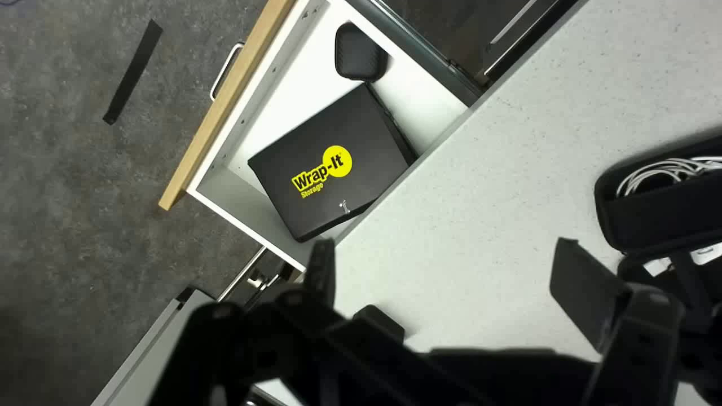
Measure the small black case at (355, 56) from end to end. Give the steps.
Real size ≈ 8.1 cm
Endpoints: (335, 39), (379, 78)
Apparent size = √((379 − 335)² + (78 − 39)²) = 59 px
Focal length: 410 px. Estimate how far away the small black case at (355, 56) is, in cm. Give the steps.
Depth = focal length × real size / apparent size = 410 × 8.1 / 59 = 56.3 cm
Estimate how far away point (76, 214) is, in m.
1.886
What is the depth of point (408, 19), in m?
1.206
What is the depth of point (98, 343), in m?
2.389
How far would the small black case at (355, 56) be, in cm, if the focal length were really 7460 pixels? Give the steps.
Depth = focal length × real size / apparent size = 7460 × 8.1 / 59 = 1024.2 cm
